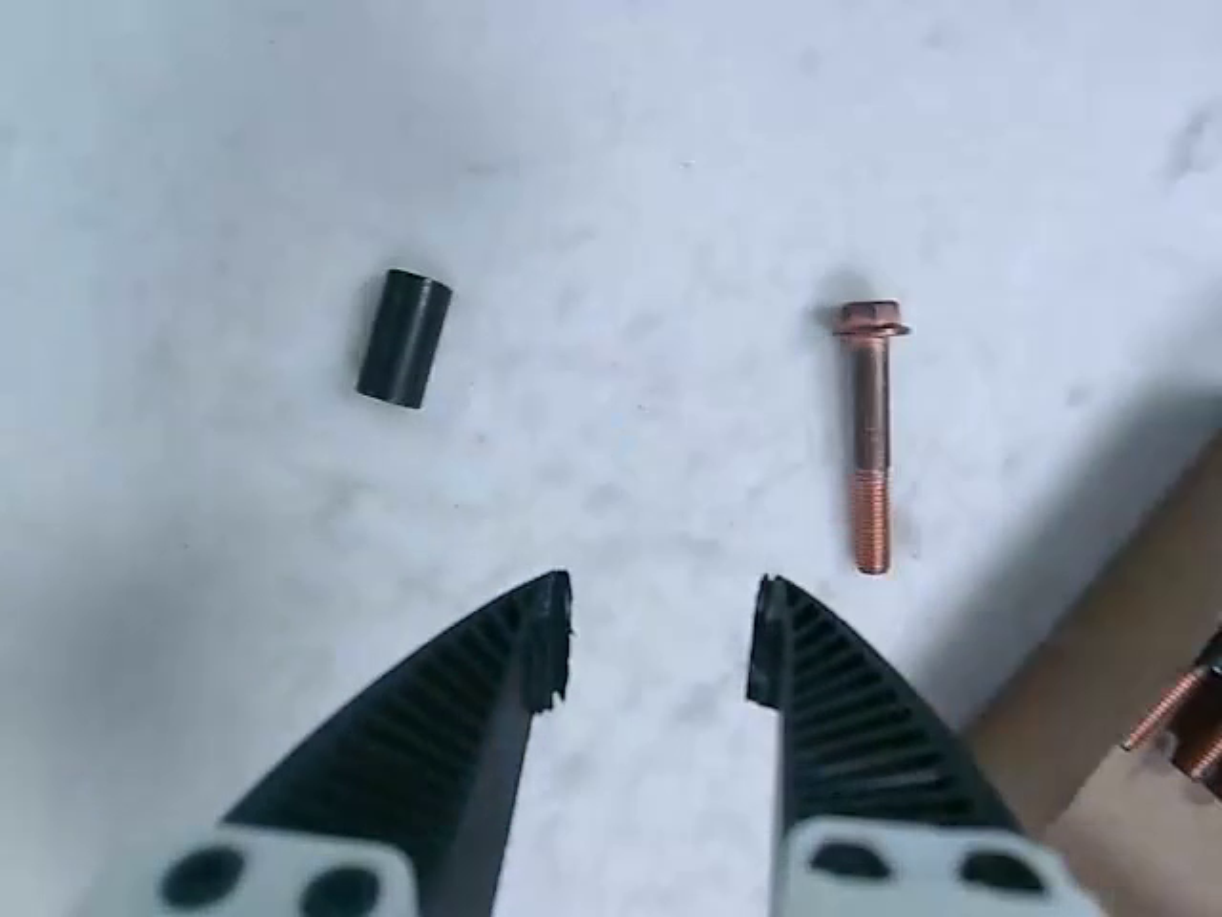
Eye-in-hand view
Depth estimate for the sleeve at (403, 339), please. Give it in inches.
8.4
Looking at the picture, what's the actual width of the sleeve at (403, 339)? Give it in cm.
1.6
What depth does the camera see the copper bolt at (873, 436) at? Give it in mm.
222
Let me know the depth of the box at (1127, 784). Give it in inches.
9.4
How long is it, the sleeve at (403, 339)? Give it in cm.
3.2
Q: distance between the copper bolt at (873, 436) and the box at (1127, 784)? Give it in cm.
12.2
